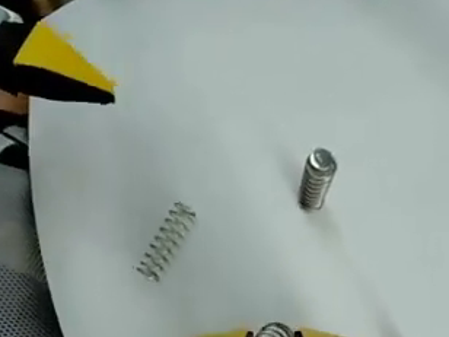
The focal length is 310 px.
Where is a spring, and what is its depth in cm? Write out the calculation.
Pixel: (171, 235)
Edge pixels: (146, 278), (187, 205)
Span in the image = sqrt((187 - 146)^2 + (278 - 205)^2) = 84 px
Actual span ≈ 5.5 cm
Depth = focal length * actual span / span in the image = 310 * 5.5 / 84 = 20.3 cm
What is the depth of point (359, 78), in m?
0.235
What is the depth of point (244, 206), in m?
0.199
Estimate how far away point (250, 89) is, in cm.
23.4
